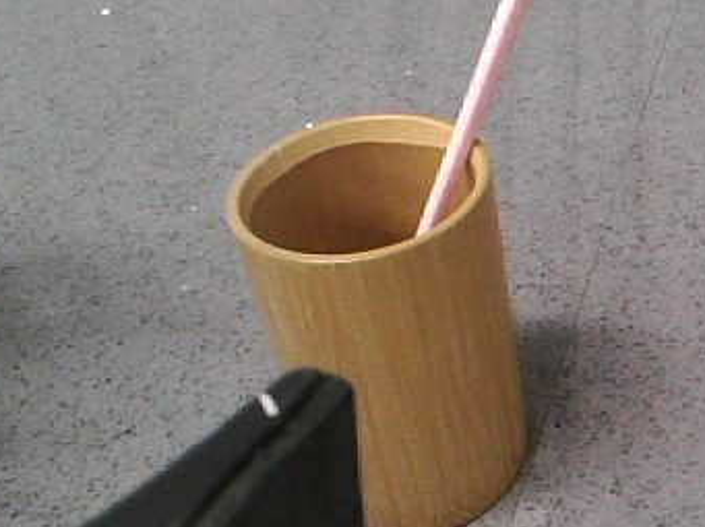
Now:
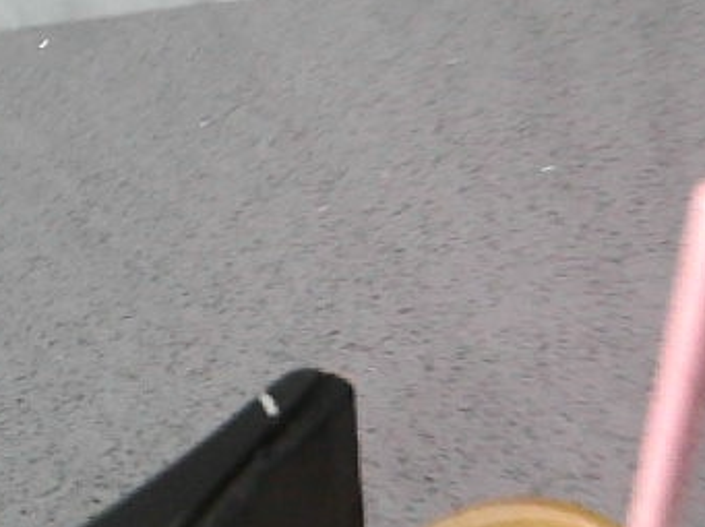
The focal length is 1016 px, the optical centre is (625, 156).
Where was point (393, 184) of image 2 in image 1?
[276, 70]
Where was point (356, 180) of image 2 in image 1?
[243, 63]
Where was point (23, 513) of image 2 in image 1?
out of view
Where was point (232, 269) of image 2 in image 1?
[122, 109]
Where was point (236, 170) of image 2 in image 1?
[133, 45]
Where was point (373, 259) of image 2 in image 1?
[251, 114]
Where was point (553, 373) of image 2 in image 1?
hidden
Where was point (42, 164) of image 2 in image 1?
out of view
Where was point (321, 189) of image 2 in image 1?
[210, 66]
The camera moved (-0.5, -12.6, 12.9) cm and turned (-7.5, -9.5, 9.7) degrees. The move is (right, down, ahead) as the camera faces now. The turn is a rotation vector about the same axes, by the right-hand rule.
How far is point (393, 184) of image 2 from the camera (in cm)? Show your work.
In image 1: (276, 70)
Lens distortion: small
Without the rotation = (276, 70) rotated by (7.5, 9.5, -9.7) degrees = (431, -14)
Disparity in y = -14 - 184 = -198 px
Pixels from centre = -14 - 156 = -170 px
Depth = (focal length * move down - pixels from centre * move ahead) / disparity = (1016 * (-12.6) - (-170) * 12.9) / (-198) = (-12801.6 - (-2193)) / (-198) = -10608.6 / (-198) = 53.6 cm
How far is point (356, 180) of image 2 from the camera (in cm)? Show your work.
In image 1: (243, 63)
Lens distortion: small
Without the rotation = (243, 63) rotated by (7.5, 9.5, -9.7) degrees = (400, -15)
Disparity in y = -15 - 180 = -195 px
Pixels from centre = -15 - 156 = -171 px
Depth = (focal length * move down - pixels from centre * move ahead) / disparity = (1016 * (-12.6) - (-171) * 12.9) / (-195) = (-12801.6 - (-2205.9)) / (-195) = -10595.7 / (-195) = 54.3 cm
